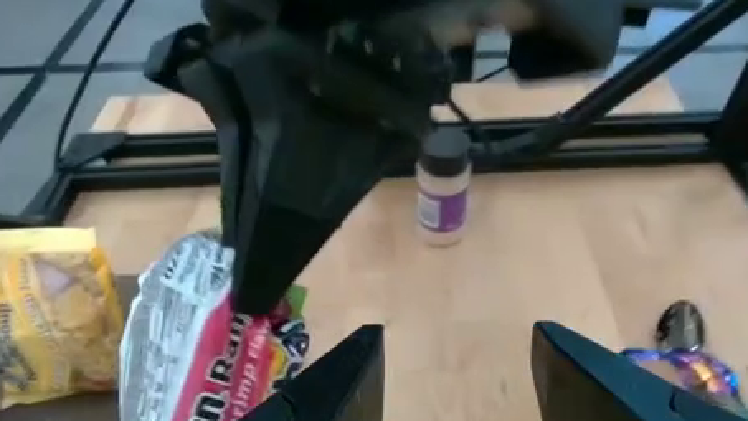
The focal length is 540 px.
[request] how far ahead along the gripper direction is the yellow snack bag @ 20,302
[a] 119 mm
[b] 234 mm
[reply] [b] 234 mm
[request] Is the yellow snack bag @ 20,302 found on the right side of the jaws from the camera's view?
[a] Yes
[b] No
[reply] [b] No
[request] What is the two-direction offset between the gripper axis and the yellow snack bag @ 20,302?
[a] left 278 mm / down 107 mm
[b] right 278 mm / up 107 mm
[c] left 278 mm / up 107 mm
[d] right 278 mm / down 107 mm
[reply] [a] left 278 mm / down 107 mm
